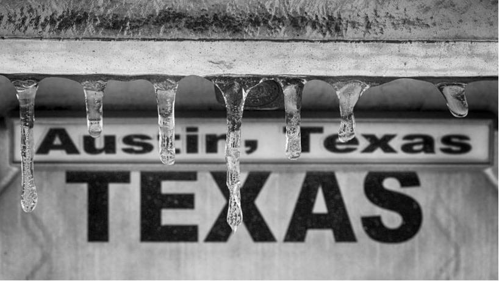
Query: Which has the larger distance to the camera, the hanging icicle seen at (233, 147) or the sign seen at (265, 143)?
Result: The sign
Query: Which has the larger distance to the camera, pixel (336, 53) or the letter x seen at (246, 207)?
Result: The letter x seen at (246, 207)
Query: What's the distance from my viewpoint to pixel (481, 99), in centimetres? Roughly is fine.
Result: 21 centimetres
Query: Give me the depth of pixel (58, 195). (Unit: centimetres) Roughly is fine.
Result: 21 centimetres
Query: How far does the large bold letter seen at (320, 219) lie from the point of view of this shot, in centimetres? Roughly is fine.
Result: 21 centimetres
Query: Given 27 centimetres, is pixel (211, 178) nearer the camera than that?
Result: Yes
